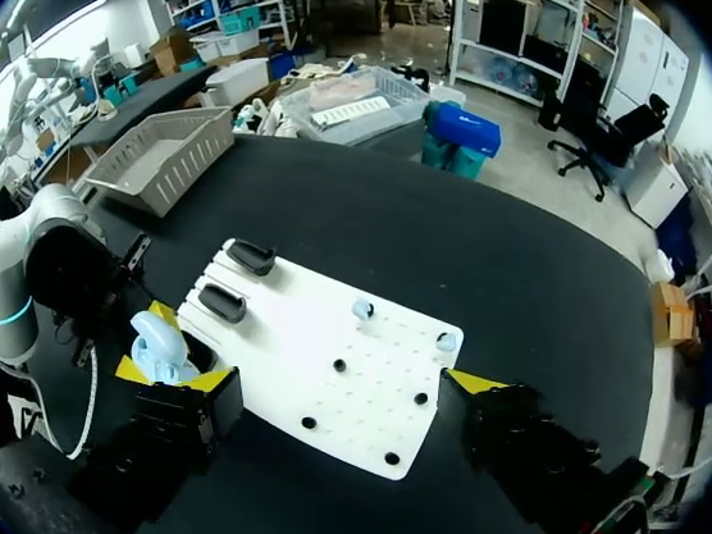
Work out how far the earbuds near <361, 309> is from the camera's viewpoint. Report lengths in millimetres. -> Approximately 231 millimetres.
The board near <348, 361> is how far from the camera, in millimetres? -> Approximately 239 millimetres.
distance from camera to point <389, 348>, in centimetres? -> Approximately 24.4 centimetres.
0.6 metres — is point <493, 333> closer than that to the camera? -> Yes.
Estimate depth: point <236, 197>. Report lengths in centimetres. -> Approximately 37.1 centimetres.
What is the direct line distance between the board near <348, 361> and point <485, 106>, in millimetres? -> Approximately 2781 millimetres.
